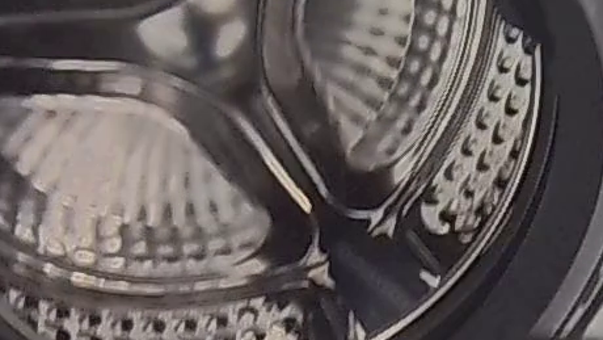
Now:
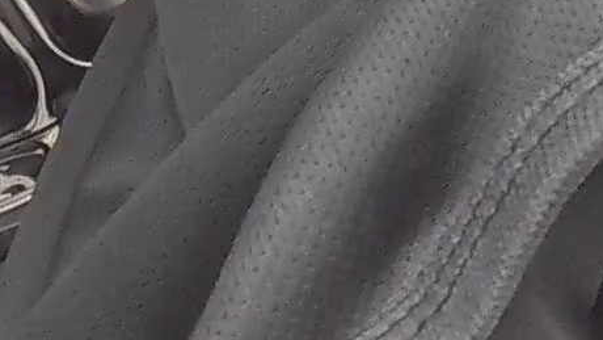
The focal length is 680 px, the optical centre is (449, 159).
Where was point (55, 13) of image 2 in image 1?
[334, 173]
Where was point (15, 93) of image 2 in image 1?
[292, 234]
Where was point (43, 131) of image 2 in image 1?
[312, 270]
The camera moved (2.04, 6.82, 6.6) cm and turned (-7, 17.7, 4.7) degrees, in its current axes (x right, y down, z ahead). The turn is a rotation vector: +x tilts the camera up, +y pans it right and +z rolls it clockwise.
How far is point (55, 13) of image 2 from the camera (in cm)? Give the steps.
In image 1: (334, 173)
Lens distortion: too large to triangulate
Depth ≈ 47.0 cm
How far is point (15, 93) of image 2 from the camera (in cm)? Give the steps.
In image 1: (292, 234)
Lens distortion: too large to triangulate
Depth ≈ 47.0 cm
